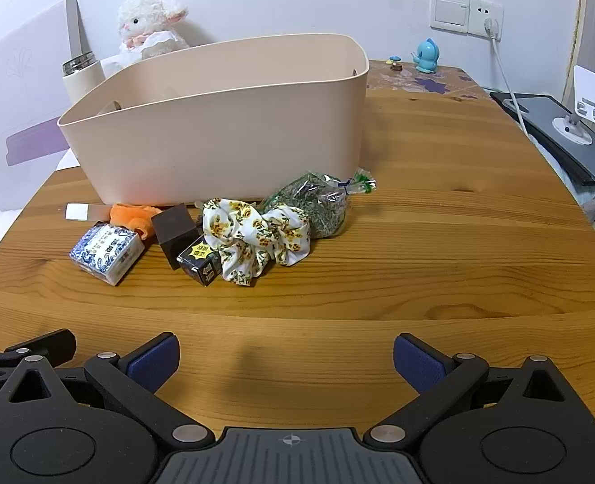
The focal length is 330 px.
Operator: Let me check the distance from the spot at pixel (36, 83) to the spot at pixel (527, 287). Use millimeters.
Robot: Approximately 1022 millimeters
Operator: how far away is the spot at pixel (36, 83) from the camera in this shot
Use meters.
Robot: Approximately 0.585 meters
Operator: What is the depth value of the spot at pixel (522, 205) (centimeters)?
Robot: Approximately 29.4 centimeters
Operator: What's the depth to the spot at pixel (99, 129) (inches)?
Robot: Approximately 9.5 inches
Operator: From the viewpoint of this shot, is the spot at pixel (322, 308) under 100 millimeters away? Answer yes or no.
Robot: No
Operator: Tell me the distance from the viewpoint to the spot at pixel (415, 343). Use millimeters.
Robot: Approximately 115 millimeters
